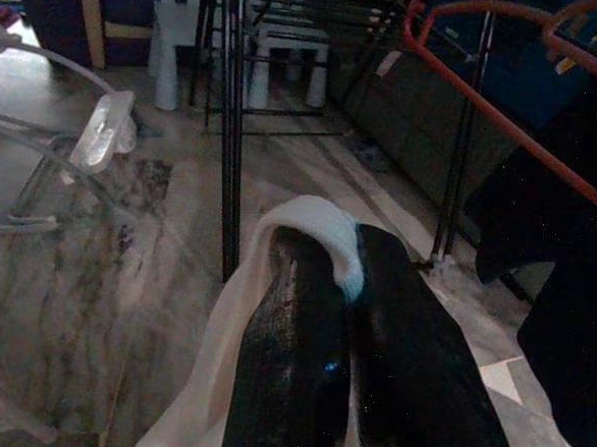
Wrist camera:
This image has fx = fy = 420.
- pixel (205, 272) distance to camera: 906 millimetres.
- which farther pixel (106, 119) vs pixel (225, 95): Pixel (106, 119).
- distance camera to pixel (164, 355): 761 millimetres.
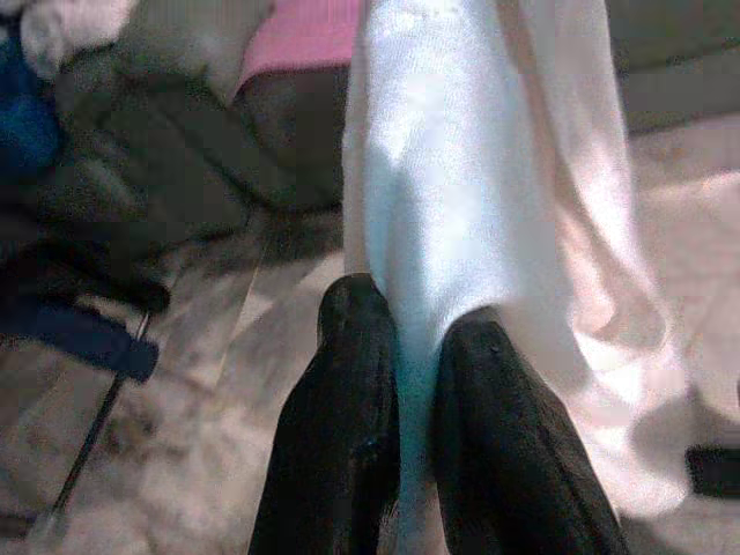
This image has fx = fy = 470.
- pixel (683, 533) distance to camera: 600 millimetres.
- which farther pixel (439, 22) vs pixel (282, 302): Pixel (282, 302).
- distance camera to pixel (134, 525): 918 millimetres.
